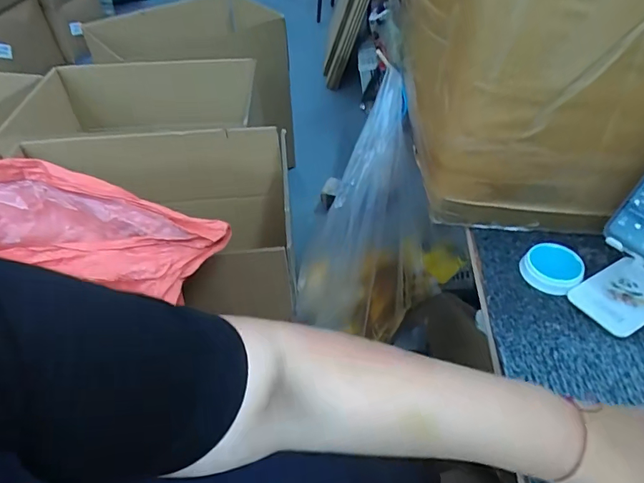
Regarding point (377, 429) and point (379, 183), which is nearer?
point (377, 429)

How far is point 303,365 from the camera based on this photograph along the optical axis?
33.6 cm

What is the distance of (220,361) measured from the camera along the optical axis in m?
0.312

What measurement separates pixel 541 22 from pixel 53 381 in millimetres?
459

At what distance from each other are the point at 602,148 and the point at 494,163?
0.100 meters

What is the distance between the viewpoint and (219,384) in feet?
1.002

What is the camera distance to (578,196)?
0.485 metres

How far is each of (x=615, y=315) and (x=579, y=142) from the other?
0.174m

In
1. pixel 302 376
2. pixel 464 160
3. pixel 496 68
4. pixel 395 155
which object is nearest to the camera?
pixel 302 376

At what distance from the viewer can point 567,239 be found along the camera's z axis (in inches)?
20.53

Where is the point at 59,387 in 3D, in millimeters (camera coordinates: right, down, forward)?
(-130, 73, 222)

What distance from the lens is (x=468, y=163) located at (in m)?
0.485

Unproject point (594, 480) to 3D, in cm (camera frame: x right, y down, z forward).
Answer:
(18.2, 16.0, 29.8)

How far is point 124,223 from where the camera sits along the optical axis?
551 millimetres

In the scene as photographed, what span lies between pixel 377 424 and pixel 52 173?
504mm

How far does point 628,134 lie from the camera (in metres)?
0.426

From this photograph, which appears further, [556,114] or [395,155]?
[395,155]

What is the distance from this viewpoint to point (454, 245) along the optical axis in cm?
82.9

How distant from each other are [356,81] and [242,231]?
1183mm

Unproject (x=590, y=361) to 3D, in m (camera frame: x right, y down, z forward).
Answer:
(0.248, 0.111, 0.412)

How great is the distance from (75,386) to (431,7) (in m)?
0.489

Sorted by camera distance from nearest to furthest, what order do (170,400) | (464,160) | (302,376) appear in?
(170,400) < (302,376) < (464,160)

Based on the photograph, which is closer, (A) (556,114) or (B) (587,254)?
(A) (556,114)
